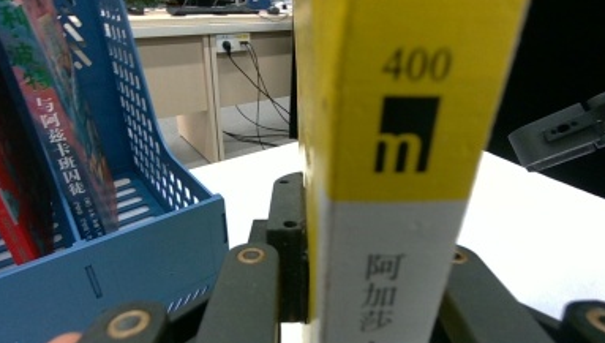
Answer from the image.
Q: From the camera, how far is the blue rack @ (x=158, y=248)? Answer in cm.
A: approx. 21.0 centimeters
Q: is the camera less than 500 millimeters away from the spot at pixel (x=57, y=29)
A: yep
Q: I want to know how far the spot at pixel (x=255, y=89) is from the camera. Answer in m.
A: approx. 1.798 meters
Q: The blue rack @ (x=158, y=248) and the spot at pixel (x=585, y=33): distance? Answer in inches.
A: approx. 44.0 inches
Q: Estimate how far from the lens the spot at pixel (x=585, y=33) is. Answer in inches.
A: approx. 34.3 inches
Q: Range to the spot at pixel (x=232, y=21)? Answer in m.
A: approx. 1.602 meters
